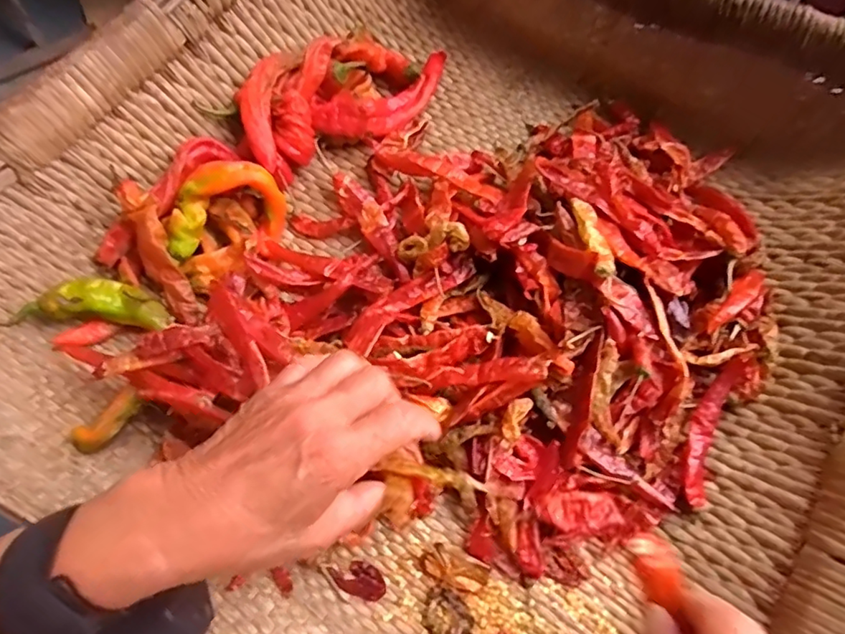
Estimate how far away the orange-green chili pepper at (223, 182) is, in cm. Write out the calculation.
Edge pixels: (166, 220), (285, 220)
Physical span ≈ 9.0 cm
Span in the image = 285 − 166 = 119 px
Focal length ≈ 550 px
Distance = focal length × physical span ÷ span in the image = 550 × 9.0 ÷ 119 = 41.6 cm
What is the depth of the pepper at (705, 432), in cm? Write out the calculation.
Edge pixels: (737, 356), (689, 507)
Physical span ≈ 10.3 cm
Span in the image = √((737 − 689)² + (507 − 356)²) = 158 px
Distance = focal length × physical span ÷ span in the image = 550 × 10.3 ÷ 158 = 35.9 cm
